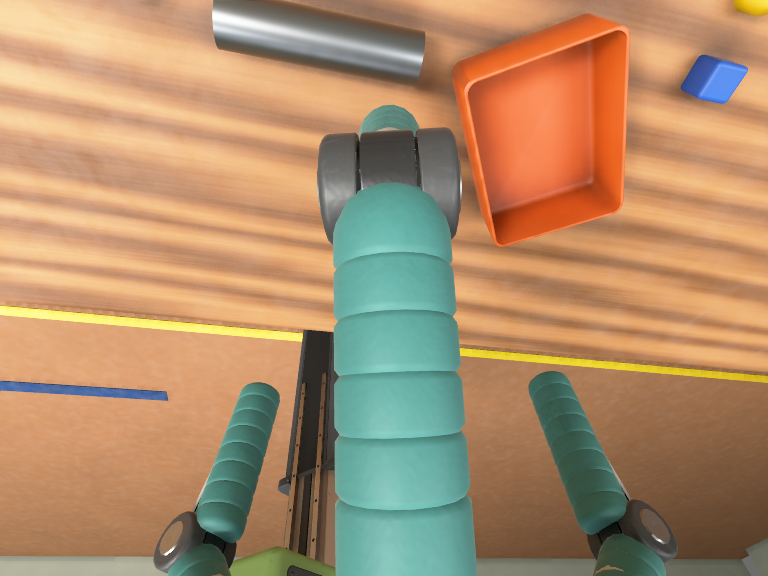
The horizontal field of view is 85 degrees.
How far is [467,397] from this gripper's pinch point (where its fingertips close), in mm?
2122

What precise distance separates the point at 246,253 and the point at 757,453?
3586 millimetres

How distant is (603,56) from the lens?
0.338m

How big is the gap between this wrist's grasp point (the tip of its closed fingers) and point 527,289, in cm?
43.5

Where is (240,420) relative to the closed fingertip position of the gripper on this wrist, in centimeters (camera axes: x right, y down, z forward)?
(-5.0, 3.1, 0.1)

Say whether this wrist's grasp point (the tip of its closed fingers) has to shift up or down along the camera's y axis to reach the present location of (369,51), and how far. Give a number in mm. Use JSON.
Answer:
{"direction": "up", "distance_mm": 185}

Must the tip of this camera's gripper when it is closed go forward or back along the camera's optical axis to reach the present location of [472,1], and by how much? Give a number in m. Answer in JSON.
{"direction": "forward", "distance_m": 0.197}

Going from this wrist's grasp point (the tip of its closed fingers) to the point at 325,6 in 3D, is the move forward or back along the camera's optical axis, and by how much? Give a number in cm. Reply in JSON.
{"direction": "forward", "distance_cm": 19.4}

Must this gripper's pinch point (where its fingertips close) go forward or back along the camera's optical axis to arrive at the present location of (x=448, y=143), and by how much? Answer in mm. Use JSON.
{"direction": "back", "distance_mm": 85}

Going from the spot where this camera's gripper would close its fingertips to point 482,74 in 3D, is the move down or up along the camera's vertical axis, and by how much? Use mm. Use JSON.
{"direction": "up", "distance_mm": 168}

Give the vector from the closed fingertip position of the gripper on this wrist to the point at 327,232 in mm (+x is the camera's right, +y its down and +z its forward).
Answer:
(-11, -18, -82)

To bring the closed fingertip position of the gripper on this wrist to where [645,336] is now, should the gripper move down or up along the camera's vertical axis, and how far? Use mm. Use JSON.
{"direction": "down", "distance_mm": 58}

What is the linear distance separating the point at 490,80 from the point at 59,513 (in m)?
3.610

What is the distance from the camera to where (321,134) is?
15.34 inches

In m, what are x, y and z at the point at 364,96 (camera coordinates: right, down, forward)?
(-0.017, -0.168, 0.370)

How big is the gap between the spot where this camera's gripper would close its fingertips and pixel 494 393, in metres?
2.138

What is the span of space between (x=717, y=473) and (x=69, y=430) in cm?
397.7

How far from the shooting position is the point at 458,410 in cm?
4.2

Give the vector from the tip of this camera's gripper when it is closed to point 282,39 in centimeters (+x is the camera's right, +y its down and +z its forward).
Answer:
(-7.7, -18.8, 16.9)

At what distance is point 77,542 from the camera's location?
3040mm
